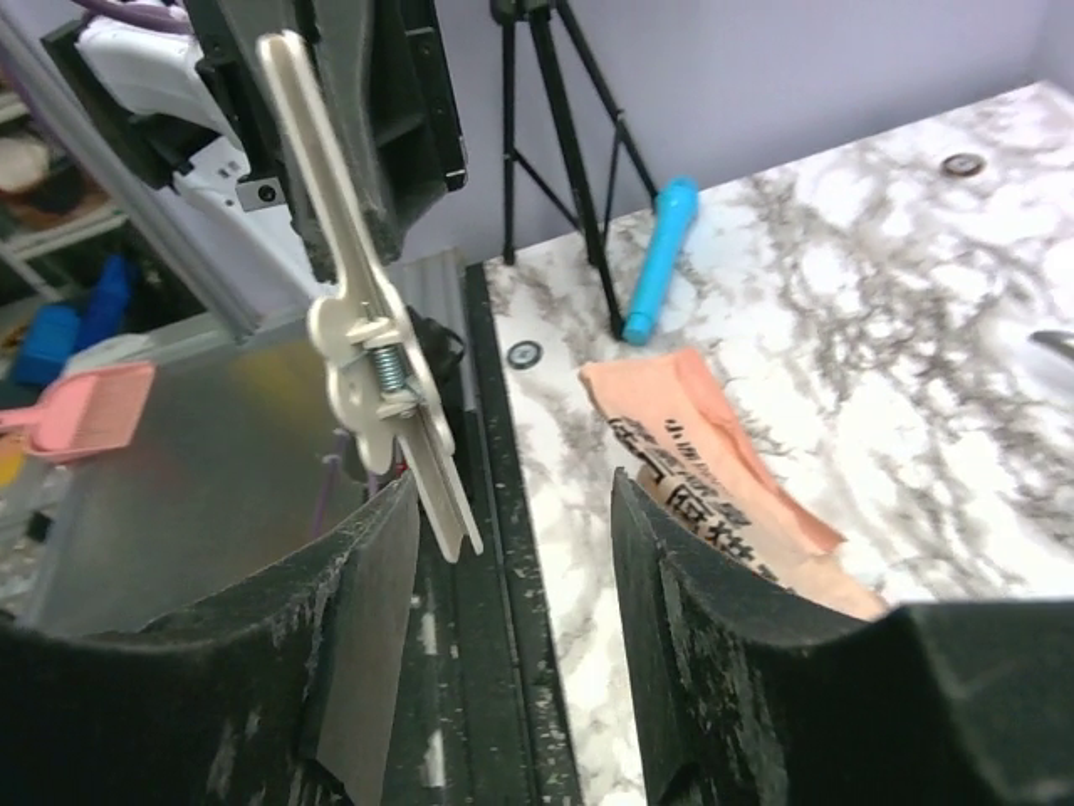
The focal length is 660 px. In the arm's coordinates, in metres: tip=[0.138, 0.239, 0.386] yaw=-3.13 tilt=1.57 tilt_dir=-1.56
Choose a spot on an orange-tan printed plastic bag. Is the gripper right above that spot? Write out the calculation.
Orange-tan printed plastic bag: at (665, 407)
Going straight down, the gripper lands at: (667, 796)
Error right in the picture ≈ 0.037 m
Error up in the picture ≈ 0.212 m
Picture right, in the arm's axes = (cos(yaw), sin(yaw)) = (cos(-3.13), sin(-3.13)) = (-1.000, -0.012)
Picture up, in the arm's axes = (-sin(yaw), cos(yaw)) = (0.012, -1.000)
Move = error right · picture right + error up · picture up = 0.037 · (-1.000, -0.012) + 0.212 · (0.012, -1.000) = (-0.034, -0.212) m
New position = tip + move = (0.138, 0.239) + (-0.034, -0.212) = (0.104, 0.027) m
Length of the move = √((-0.034)² + (-0.212)²) = 0.215 m
Lined up (within 0.02 m)? 0.215 ≥ 0.02, so no
